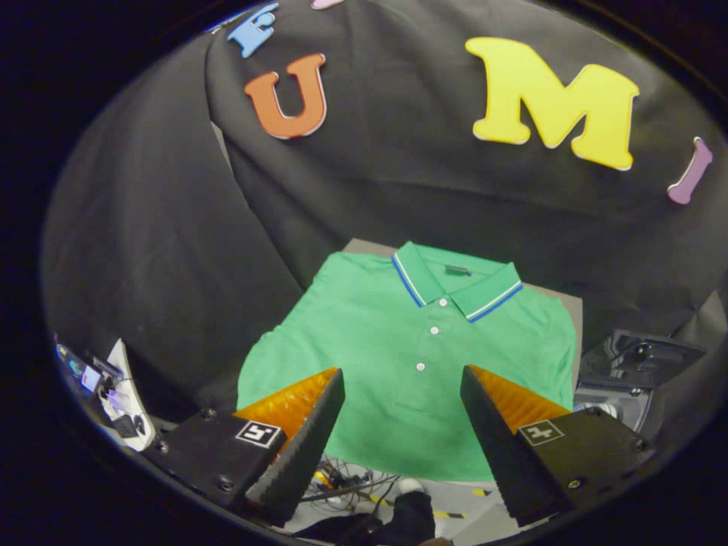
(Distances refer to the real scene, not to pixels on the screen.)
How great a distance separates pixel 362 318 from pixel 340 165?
1.959ft

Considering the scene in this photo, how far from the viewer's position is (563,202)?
436 millimetres

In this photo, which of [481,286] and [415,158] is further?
[415,158]

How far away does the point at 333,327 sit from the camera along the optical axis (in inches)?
10.76

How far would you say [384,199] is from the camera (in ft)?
2.356

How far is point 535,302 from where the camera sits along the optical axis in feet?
0.766

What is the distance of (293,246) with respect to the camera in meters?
1.209

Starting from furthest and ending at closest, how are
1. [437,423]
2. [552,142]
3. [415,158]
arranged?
[415,158], [552,142], [437,423]

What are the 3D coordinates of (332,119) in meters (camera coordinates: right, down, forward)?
(-0.111, -0.488, 0.548)

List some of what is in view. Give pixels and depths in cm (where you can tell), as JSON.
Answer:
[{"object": "washing machine", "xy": [629, 375]}, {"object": "green shirt", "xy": [406, 356], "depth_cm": 23.2}, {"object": "grey table", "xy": [573, 307], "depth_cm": 21.1}]

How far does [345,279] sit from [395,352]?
13.2 centimetres

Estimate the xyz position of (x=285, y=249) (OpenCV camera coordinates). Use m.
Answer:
(-0.424, -0.145, 1.259)

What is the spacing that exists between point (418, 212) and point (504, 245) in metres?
0.290

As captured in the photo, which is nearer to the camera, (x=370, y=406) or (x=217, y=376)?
(x=370, y=406)

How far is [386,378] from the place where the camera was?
0.716 ft

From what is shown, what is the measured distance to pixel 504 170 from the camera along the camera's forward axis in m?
0.458

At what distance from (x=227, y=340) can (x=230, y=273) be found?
14.81 inches

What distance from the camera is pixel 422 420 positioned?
0.588 ft
